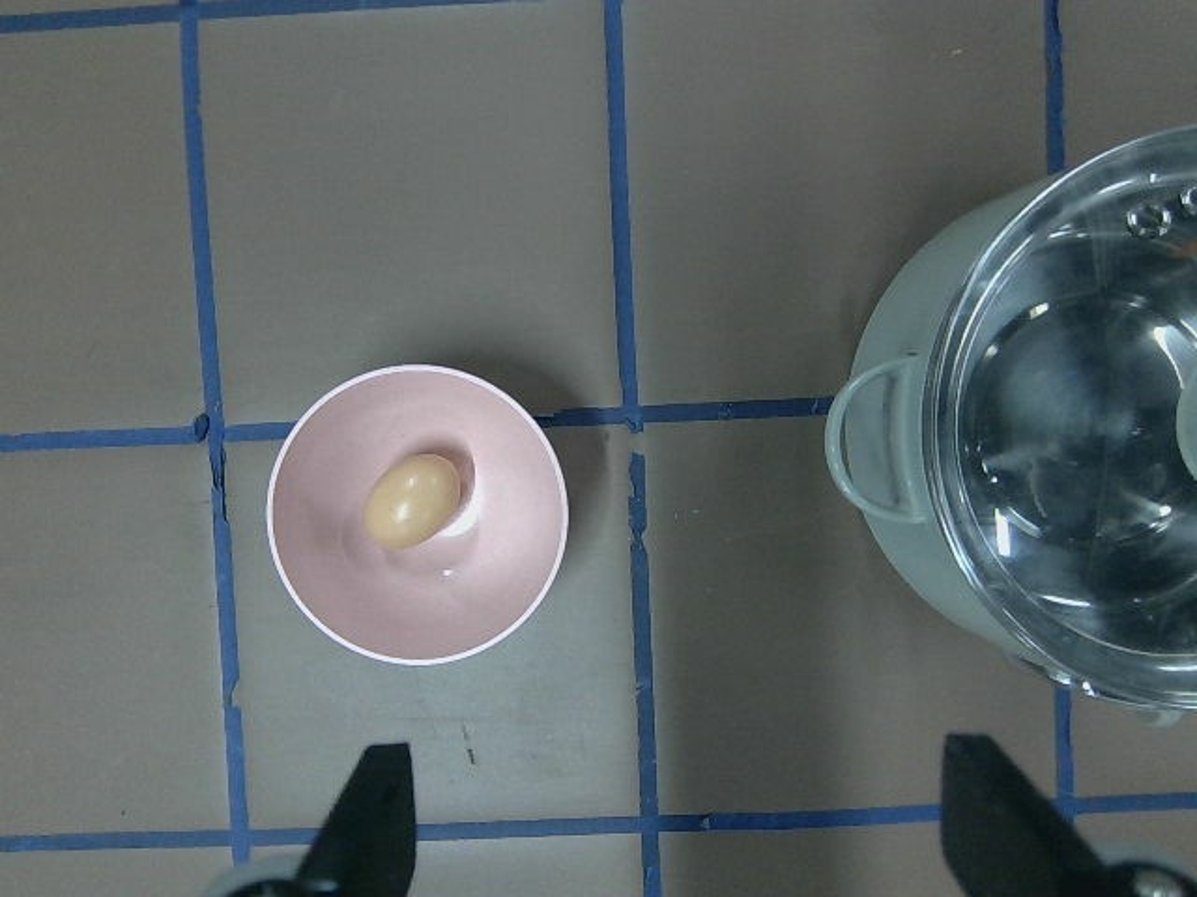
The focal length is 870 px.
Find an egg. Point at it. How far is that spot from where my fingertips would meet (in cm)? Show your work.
Where the fingertips would meet: at (670, 762), depth ≈ 16.0 cm
Egg: at (414, 499), depth ≈ 45.4 cm
Ahead = object depth - fingertip depth = 45.4 - 16.0 = 29.4 cm
Right of the fingertips ≈ -11.2 cm
Down from the fingertips ≈ -3.2 cm
Distance = sqrt(ahead^2 + right^2 + down^2) = sqrt(29.4^2 + (-11.2)^2 + (-3.2)^2) = 31.6 cm
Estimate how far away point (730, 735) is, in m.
0.498
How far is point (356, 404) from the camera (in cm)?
44.1
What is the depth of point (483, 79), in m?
0.484
